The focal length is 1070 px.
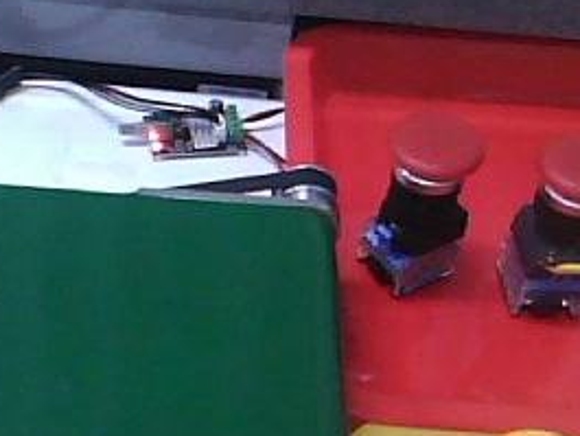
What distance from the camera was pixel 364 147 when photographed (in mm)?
561

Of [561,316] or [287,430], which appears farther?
[561,316]

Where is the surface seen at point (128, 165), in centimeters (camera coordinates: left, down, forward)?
(8.1, -2.7, 53.9)

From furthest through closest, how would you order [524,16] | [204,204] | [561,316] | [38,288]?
[524,16] > [561,316] > [204,204] > [38,288]

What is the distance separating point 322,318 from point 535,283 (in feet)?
0.405

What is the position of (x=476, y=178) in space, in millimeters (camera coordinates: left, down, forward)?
(-89, -18, 549)

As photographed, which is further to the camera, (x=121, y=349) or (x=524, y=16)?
(x=524, y=16)

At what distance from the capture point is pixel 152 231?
0.401 meters

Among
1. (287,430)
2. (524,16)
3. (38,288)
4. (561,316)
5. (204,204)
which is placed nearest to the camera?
(287,430)

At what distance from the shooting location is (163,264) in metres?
0.390

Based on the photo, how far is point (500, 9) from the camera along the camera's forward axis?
552 mm

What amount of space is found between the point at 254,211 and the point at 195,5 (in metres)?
0.176

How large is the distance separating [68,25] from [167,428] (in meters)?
0.303

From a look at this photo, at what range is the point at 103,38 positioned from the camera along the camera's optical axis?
580 mm

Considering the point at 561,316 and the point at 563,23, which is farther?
the point at 563,23

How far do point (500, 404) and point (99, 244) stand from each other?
0.523 ft

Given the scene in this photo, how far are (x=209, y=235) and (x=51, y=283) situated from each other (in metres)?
0.063

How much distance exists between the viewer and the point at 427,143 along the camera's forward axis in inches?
17.47

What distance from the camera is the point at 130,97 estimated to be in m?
0.579

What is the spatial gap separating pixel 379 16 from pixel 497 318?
16.8cm

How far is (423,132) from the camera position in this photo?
0.448 meters

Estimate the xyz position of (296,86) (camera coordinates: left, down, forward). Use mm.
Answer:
(-3, -64, 543)

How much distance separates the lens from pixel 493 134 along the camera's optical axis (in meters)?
0.577
